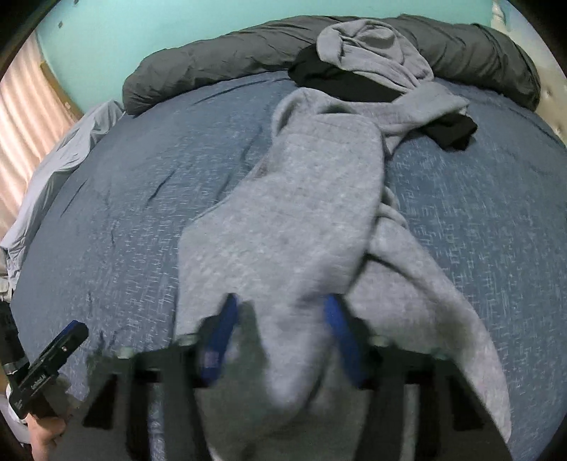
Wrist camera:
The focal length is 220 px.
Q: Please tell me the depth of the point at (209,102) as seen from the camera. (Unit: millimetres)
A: Maybe 514 millimeters.
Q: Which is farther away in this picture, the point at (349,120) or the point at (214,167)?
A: the point at (214,167)
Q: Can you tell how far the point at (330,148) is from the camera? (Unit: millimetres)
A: Depth: 205 millimeters.
